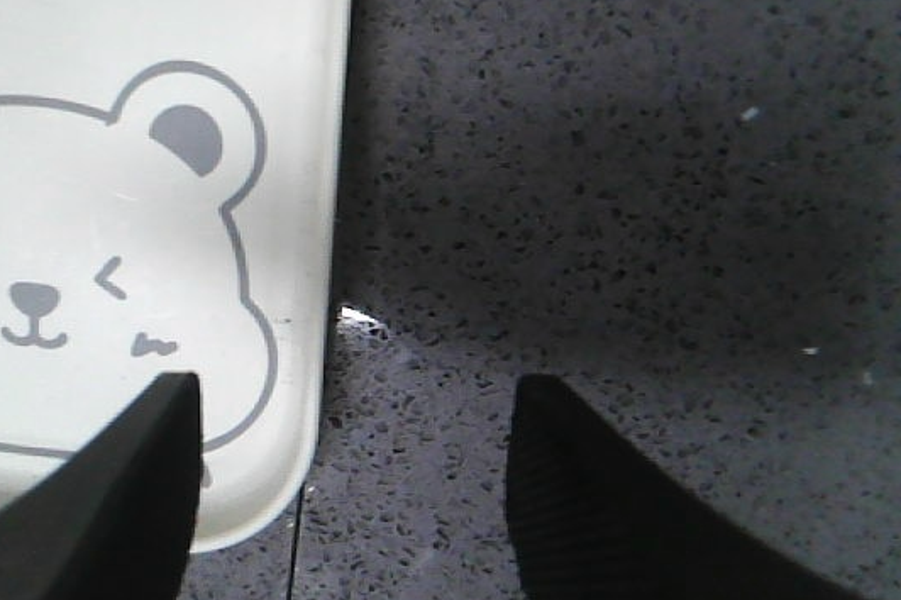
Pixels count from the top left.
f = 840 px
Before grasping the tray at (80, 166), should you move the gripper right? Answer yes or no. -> no
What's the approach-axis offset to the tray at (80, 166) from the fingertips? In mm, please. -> approximately 79 mm
